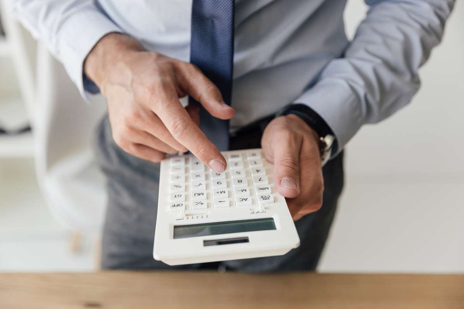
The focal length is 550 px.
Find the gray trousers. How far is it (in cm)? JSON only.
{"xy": [144, 204], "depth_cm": 75.4}
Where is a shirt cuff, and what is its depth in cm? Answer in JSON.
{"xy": [82, 44], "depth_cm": 63.7}
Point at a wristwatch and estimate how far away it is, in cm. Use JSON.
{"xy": [315, 126], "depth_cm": 61.9}
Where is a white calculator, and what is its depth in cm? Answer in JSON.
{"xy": [221, 211], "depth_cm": 52.0}
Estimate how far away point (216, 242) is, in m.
0.495
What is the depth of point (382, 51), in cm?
65.3
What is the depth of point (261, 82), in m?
0.657
